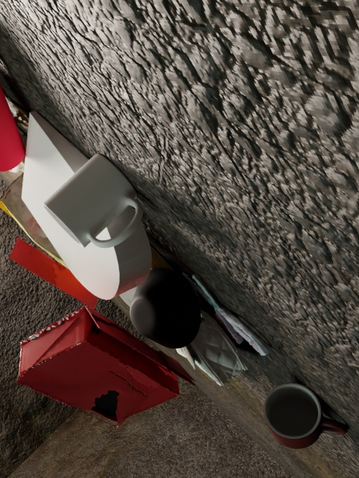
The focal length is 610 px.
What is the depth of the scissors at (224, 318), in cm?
84.5
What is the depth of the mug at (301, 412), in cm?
82.2
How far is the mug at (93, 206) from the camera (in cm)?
73.0
